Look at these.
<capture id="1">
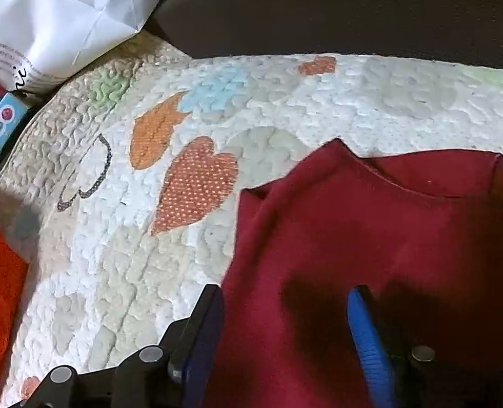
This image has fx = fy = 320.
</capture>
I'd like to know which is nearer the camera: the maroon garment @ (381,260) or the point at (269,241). maroon garment @ (381,260)
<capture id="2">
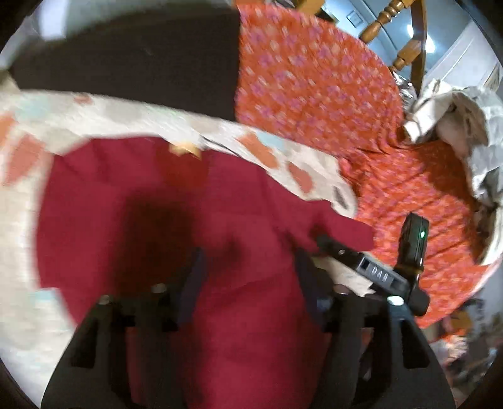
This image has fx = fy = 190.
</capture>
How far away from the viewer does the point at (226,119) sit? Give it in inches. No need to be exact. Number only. 16
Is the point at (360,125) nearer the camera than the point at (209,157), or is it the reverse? point at (209,157)
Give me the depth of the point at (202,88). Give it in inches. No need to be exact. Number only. 13
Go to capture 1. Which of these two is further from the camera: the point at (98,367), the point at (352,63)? point at (352,63)
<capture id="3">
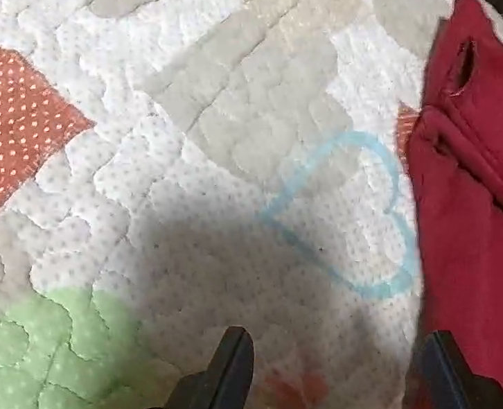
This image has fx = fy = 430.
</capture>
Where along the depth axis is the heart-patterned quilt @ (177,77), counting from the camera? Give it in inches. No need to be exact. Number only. 9
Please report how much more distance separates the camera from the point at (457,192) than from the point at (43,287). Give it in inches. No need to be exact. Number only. 4
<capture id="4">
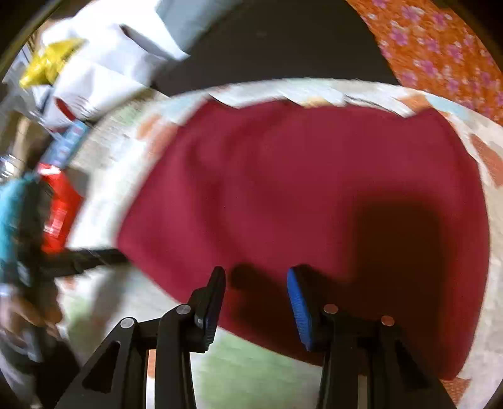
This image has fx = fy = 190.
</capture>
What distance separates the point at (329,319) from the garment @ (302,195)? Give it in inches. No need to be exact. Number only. 4
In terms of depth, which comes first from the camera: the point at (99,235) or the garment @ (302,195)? garment @ (302,195)
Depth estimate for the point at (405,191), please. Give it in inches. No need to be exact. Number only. 5
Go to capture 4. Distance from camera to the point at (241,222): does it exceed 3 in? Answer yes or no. yes
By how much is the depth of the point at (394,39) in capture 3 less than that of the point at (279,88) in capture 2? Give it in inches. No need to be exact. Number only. 2
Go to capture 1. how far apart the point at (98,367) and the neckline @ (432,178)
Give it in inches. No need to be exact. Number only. 12
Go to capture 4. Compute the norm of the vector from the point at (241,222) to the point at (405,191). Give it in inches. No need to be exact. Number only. 5
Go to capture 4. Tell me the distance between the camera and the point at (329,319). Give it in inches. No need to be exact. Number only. 3
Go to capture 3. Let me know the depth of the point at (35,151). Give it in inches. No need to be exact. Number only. 6
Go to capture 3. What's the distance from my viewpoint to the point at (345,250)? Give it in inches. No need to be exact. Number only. 9
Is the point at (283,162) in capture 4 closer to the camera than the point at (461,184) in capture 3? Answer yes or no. yes
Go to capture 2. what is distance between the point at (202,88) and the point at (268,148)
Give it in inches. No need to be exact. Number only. 8
